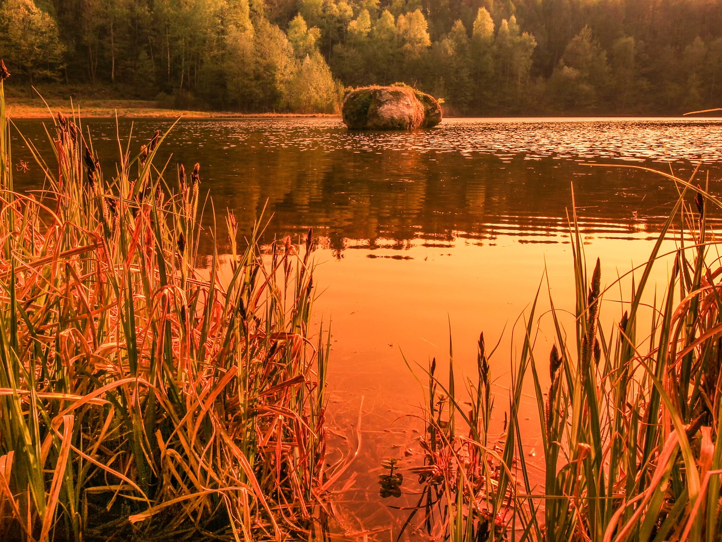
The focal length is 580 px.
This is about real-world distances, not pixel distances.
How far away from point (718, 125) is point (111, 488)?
125ft

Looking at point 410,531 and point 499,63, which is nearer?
point 410,531

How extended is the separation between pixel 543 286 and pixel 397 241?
1916 millimetres

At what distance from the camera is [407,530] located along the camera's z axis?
172 centimetres

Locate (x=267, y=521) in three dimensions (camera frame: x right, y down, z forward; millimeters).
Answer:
(-269, 721, 1670)

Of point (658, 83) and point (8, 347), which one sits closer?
point (8, 347)

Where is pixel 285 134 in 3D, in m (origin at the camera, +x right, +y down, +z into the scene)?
(-2.99, -5.36, 22.87)

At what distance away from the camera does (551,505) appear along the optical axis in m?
1.20

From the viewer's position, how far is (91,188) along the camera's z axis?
1732 mm

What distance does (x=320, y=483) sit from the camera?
1.83 metres

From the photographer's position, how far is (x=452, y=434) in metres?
2.01

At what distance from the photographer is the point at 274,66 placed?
47940mm

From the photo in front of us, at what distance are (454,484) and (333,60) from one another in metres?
74.9

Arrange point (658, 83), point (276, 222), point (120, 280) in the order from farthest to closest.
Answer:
point (658, 83)
point (276, 222)
point (120, 280)

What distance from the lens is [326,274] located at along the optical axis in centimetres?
430

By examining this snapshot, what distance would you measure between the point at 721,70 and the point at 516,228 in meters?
75.1

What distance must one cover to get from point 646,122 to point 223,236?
38356 millimetres

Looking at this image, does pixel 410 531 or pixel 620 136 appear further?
pixel 620 136

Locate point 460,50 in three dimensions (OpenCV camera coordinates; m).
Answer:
(12.36, -27.36, 71.83)

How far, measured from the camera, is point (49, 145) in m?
15.6

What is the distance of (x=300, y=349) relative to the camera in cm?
180

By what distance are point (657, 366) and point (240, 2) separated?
6219cm

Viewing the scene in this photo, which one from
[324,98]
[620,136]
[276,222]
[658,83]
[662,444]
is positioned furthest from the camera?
[658,83]
